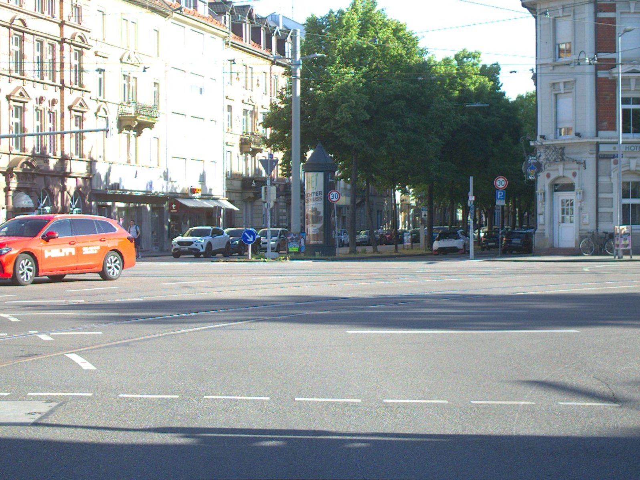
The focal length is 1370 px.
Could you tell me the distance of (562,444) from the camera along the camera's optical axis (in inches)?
360

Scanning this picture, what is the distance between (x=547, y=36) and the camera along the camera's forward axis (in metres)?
59.8

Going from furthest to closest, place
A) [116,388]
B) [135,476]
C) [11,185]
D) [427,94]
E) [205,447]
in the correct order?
1. [427,94]
2. [11,185]
3. [116,388]
4. [205,447]
5. [135,476]

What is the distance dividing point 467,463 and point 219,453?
5.03 ft

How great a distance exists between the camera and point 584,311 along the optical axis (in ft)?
67.9

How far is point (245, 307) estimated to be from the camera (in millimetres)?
21252

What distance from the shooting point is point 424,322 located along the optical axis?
18.6 metres

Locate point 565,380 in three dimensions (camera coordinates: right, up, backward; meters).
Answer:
(2.24, -1.27, -12.57)

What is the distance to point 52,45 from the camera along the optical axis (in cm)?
7131

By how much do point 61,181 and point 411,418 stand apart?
207ft

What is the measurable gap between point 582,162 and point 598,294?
114ft

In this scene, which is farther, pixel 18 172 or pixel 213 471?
pixel 18 172

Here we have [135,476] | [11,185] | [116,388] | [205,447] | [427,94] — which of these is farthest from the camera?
[427,94]

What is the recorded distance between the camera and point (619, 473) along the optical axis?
820cm

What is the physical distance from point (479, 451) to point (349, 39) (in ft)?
200

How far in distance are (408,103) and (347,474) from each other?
200ft

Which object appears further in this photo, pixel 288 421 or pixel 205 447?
pixel 288 421

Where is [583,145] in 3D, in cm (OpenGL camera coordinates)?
(1121, 402, -5850)

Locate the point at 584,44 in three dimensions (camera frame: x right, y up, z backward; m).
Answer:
(11.20, 8.22, -58.25)

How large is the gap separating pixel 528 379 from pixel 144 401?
3.77m

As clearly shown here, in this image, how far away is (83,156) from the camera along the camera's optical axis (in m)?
73.7

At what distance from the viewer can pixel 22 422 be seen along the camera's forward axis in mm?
9341

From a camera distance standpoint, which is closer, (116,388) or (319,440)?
(319,440)
